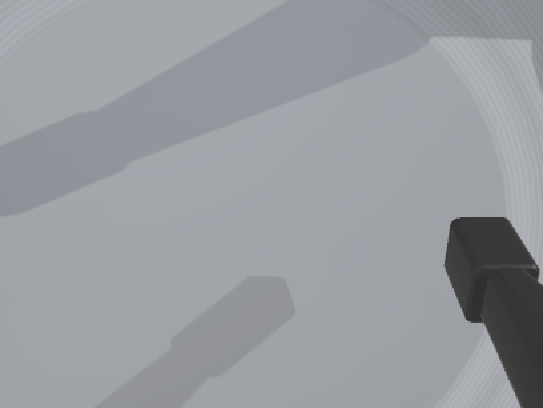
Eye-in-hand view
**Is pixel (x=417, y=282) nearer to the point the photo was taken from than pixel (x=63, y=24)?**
No

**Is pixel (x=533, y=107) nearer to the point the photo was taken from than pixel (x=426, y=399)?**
Yes

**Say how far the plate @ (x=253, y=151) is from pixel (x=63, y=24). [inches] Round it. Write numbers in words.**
Two inches

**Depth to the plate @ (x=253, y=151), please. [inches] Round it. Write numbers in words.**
Five inches

